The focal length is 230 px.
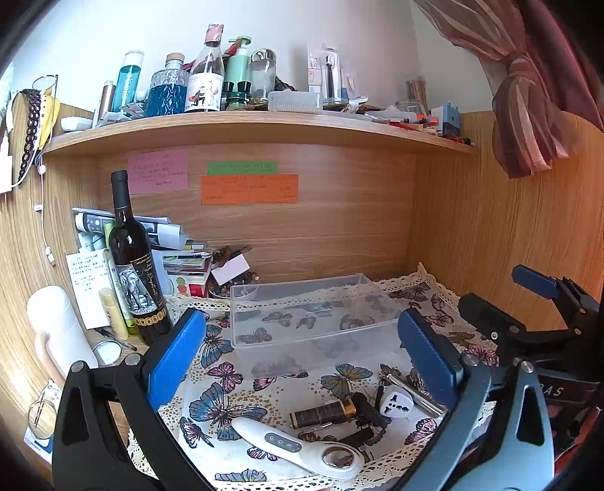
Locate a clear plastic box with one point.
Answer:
(313,325)

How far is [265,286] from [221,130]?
27.0 cm

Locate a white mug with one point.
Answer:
[57, 332]

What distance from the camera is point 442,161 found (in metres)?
0.44

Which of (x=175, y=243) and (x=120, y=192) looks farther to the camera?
(x=175, y=243)

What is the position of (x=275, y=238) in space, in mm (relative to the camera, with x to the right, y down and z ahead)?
(-60, -12, 514)

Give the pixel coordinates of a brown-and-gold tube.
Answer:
(325, 414)

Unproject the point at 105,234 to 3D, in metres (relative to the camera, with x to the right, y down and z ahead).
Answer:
(-0.324, -0.016, 0.280)

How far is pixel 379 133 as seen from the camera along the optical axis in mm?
279

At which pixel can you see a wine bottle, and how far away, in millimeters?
(138, 264), 274 millimeters

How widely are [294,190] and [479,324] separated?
1.437ft

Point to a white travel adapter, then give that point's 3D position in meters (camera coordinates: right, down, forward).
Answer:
[395,404], at (0.110, 0.191, 0.211)

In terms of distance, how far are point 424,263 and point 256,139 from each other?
0.48 m

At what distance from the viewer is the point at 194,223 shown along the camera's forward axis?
0.46 metres

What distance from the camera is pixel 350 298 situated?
495 millimetres

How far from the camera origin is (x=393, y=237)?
58.9cm

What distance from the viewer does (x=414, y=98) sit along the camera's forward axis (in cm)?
41.8

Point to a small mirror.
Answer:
[108, 351]

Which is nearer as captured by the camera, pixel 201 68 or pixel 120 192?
pixel 201 68

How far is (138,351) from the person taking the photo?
0.29m

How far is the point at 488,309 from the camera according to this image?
10.3 cm

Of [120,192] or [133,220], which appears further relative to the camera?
[133,220]

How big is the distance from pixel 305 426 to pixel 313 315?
0.24m
